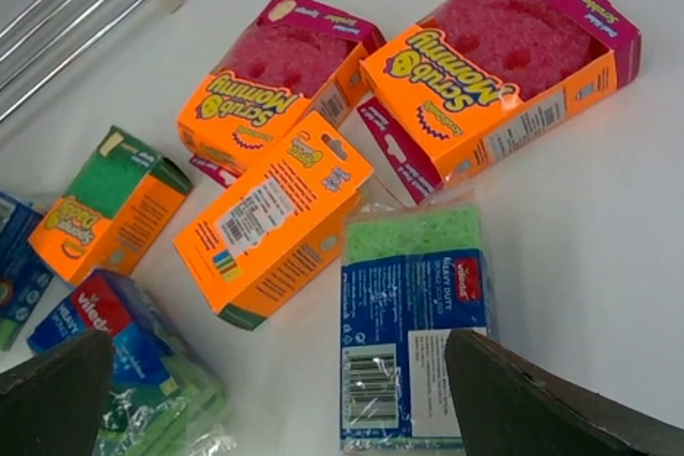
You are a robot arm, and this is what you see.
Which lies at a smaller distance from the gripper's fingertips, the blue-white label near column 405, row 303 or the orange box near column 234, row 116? blue-white label
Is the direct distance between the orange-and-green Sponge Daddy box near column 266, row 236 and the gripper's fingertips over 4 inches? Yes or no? Yes
